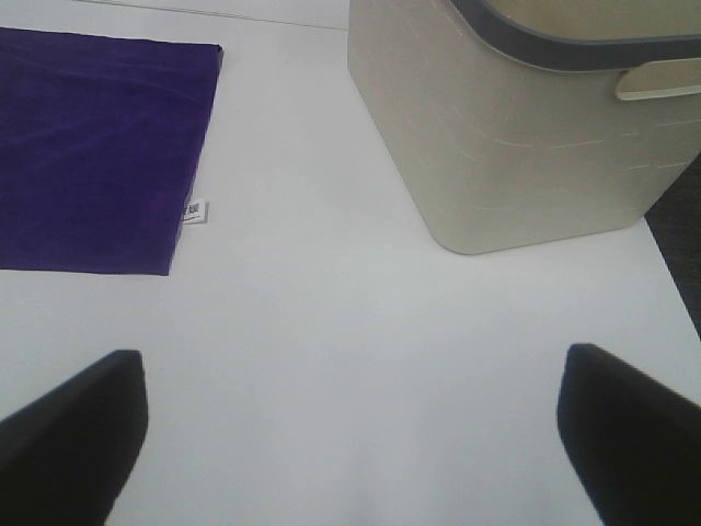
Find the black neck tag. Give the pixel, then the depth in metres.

Not in frame

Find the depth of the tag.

0.461m

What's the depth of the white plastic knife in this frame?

No white plastic knife in this image

